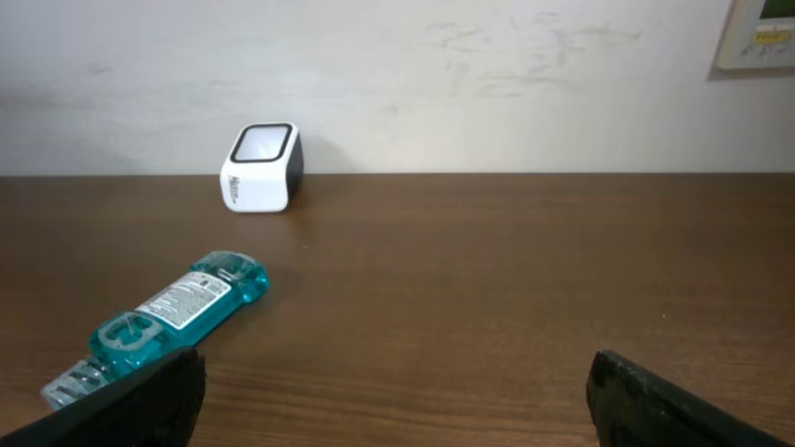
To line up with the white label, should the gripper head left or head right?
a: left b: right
a
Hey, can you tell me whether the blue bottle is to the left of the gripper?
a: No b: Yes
b
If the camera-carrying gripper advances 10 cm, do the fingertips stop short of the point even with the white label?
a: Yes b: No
a
